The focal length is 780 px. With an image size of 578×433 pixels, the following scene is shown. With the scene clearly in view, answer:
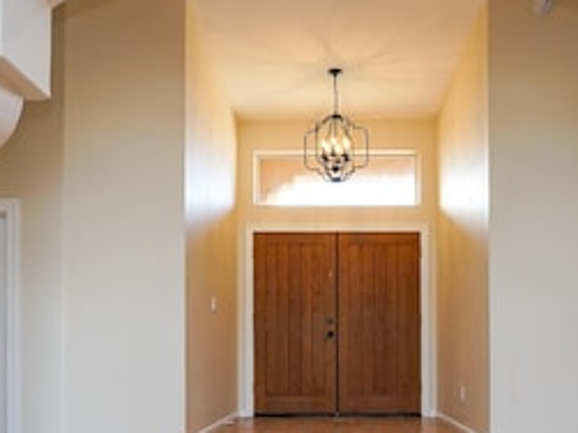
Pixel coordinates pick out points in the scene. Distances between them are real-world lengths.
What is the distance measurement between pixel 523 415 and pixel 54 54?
146 inches

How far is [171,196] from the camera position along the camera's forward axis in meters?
5.17

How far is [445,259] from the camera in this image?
7.15 meters

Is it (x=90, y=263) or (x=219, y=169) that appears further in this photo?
(x=219, y=169)

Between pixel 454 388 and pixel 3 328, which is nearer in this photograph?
pixel 3 328

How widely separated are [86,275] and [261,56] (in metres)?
2.34

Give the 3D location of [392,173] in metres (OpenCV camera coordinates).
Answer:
(1.07, -0.41, 8.03)

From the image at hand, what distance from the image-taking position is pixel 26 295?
192 inches

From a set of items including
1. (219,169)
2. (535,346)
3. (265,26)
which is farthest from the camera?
(219,169)

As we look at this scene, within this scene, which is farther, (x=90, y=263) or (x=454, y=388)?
(x=454, y=388)

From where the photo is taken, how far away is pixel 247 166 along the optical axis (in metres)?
8.02

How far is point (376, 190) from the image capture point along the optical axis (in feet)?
26.3

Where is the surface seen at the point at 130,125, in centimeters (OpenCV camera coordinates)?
(-100, -55, 518)

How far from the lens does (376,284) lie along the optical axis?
7.85 meters

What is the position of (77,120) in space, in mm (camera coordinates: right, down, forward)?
(-1304, -567, 5078)

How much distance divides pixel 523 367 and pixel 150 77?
3048 mm

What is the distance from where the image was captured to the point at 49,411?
476 centimetres

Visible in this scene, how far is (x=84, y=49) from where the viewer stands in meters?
5.20

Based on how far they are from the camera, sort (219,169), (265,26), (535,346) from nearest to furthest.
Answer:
(535,346)
(265,26)
(219,169)

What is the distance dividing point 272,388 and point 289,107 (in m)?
2.76

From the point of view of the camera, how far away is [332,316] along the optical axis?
7847mm

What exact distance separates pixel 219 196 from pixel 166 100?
1.64 meters

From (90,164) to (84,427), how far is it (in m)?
1.63
